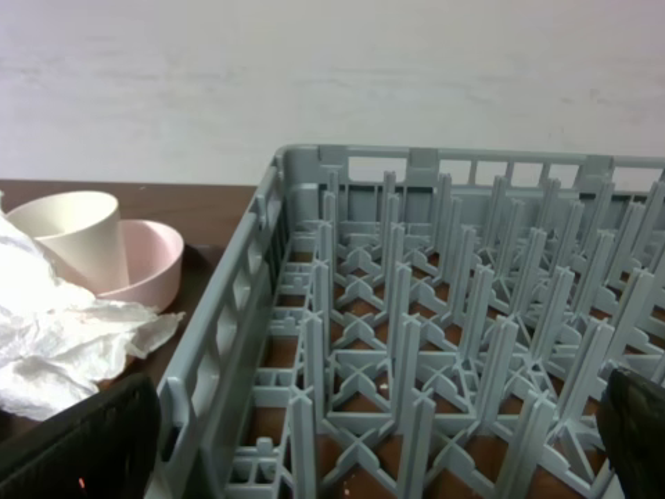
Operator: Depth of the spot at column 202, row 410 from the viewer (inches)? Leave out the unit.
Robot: 8.6
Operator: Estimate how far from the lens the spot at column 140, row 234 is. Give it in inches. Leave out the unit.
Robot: 16.2
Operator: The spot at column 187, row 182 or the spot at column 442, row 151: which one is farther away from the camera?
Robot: spot at column 187, row 182
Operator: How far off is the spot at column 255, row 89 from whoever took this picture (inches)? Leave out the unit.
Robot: 21.7
